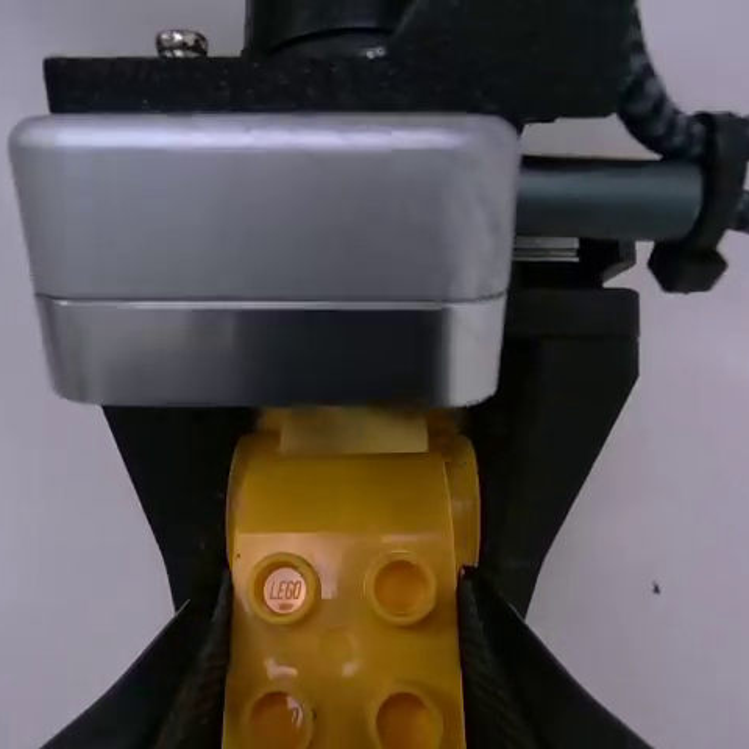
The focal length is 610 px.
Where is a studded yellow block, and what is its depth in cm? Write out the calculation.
Location: (350, 537)
Opposite edges: (233, 578), (456, 581)
Size in the image = √((456 − 233)² + (581 − 578)²) = 223 px
Actual size ≈ 3.1 cm
Depth = focal length × actual size ÷ size in the image = 610 × 3.1 ÷ 223 = 8.5 cm
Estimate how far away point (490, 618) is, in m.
0.075
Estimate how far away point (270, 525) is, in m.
0.089
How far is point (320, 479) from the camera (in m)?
0.093
